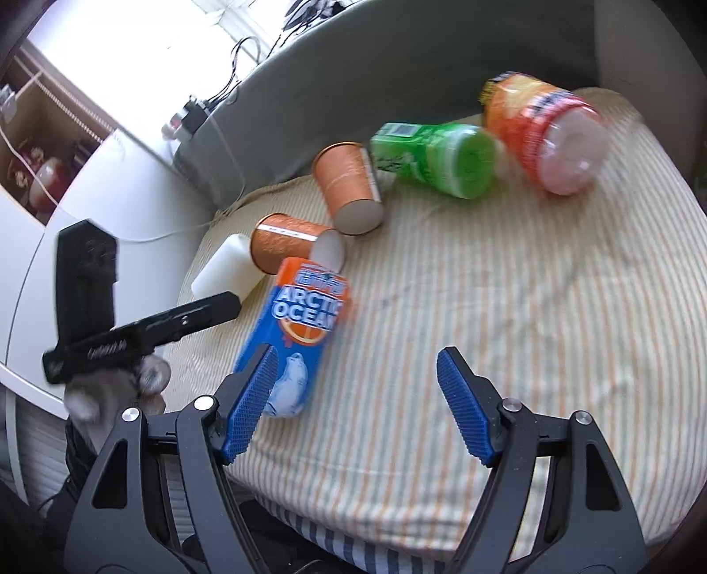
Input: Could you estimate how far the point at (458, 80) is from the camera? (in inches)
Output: 10.8 inches
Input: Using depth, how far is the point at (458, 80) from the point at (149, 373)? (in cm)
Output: 46.4 centimeters
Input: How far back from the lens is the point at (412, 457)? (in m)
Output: 0.151 meters
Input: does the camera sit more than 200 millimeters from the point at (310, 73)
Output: yes
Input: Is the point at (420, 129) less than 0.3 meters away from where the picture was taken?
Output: yes
